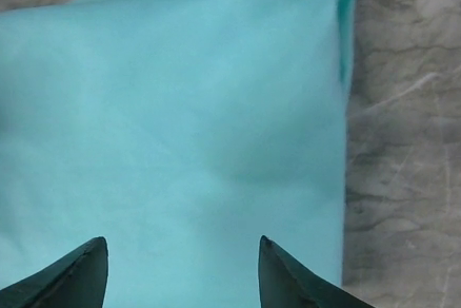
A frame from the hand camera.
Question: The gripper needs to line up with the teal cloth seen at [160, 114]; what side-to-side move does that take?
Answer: Left by 12 mm

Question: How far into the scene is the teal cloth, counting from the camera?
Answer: Around 194 mm

